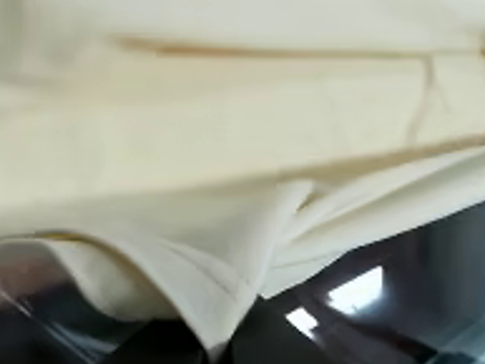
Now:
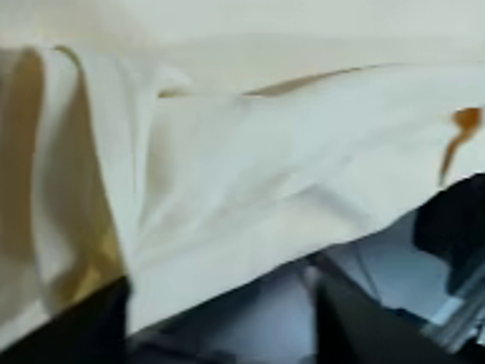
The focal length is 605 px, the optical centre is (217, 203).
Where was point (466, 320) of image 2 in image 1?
out of view
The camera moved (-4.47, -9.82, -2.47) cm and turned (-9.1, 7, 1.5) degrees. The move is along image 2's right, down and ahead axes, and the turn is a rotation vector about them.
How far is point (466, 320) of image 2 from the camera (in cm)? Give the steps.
Match in image 1: out of view, so can't triangulate
Depth by eye ≈ 89.2 cm
